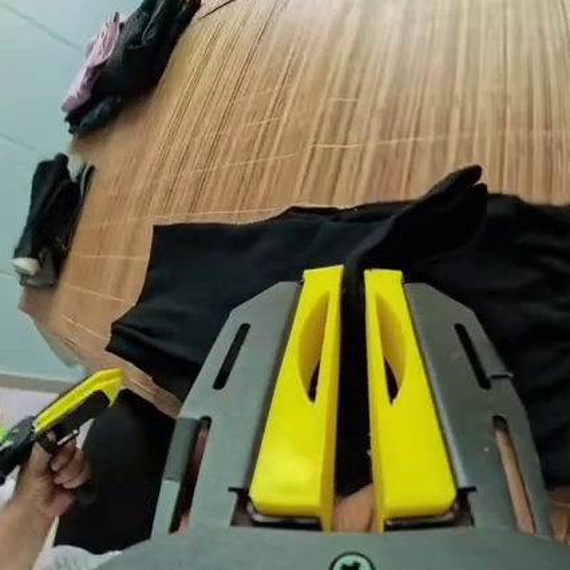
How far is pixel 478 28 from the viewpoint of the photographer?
0.346m

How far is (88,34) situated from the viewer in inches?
69.96

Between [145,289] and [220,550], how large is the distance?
55.9 cm

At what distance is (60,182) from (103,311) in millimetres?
495

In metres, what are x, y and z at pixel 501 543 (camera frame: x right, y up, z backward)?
(0.030, -0.039, -0.041)

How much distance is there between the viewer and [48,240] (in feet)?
3.071

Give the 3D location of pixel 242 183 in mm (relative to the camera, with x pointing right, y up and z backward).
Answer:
(-64, 145, -532)

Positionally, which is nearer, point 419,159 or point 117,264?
point 419,159

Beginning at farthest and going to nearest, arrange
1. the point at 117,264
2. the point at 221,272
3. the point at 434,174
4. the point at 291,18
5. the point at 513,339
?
the point at 117,264
the point at 291,18
the point at 221,272
the point at 434,174
the point at 513,339

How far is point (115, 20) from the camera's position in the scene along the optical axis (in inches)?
39.39

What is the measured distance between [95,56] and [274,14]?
2.286ft

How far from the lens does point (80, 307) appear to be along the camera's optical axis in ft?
2.692

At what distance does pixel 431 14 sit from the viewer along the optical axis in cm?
39.7

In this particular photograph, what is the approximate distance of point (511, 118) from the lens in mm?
300

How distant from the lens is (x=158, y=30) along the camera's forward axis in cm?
81.6

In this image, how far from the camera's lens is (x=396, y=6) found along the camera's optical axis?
44.0cm

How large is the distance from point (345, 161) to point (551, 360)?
30.9 cm

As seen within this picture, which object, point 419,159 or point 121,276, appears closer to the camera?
point 419,159

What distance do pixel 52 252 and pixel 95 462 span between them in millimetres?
645

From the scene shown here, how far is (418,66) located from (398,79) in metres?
0.030

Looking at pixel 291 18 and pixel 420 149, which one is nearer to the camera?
pixel 420 149

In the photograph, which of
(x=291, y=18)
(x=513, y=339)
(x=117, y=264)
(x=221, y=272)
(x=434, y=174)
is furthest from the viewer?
(x=117, y=264)

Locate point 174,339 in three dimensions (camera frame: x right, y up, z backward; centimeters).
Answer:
(-14.6, -6.9, -48.3)
